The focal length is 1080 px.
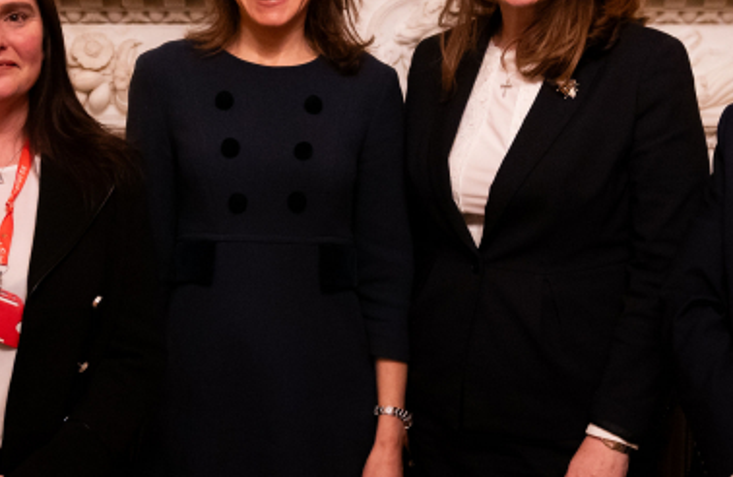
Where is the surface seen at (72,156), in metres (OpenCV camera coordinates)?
(-0.47, -0.13, 1.77)

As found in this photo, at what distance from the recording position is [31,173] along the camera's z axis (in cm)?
176

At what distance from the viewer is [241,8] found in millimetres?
1924

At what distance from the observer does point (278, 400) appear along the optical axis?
6.02 feet

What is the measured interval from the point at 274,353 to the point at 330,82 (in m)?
0.48

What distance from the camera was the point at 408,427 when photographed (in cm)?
194

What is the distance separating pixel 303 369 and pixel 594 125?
632 millimetres

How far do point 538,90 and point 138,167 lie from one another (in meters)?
0.68

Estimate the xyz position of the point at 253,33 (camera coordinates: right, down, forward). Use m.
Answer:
(-0.20, -0.36, 1.92)

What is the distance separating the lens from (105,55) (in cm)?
248

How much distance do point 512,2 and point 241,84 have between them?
0.48 m

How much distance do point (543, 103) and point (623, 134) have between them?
139mm

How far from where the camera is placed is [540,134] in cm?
177

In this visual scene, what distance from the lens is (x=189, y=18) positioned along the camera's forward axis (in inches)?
99.4

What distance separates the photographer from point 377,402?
1895mm

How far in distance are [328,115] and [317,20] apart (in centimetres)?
19

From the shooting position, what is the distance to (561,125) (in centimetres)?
177

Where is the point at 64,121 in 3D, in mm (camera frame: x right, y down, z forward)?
(-492, -190, 1805)
